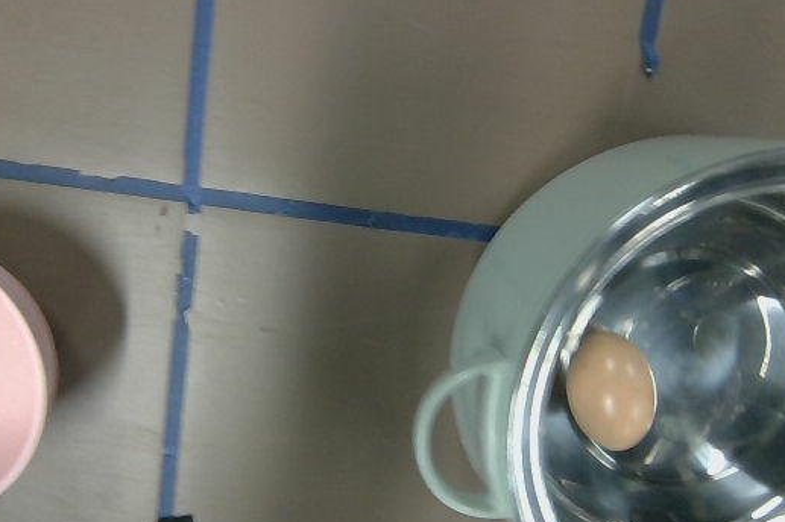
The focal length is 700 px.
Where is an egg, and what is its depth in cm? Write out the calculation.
Location: (612, 396)
Edges: (611, 334), (611, 449)
Size in pixels = 449 - 334 = 115 px
True size ~ 6.0 cm
Depth = focal length * true size / size in pixels = 700 * 6.0 / 115 = 36.5 cm
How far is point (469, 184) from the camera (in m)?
0.407
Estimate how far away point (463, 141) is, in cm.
40.3
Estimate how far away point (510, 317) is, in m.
0.319
